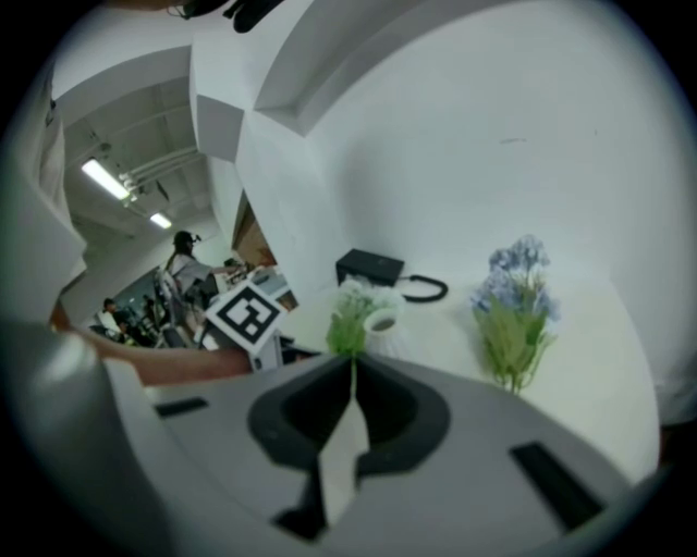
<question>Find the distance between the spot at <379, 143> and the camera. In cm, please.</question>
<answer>36.1 cm</answer>
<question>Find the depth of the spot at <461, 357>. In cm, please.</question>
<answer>19.7 cm</answer>
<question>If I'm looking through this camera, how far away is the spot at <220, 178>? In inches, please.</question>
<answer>55.2 in</answer>
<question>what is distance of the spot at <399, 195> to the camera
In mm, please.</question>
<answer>406 mm</answer>
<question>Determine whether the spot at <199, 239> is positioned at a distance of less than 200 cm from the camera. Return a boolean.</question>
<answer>false</answer>
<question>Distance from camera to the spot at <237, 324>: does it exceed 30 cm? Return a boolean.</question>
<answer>false</answer>
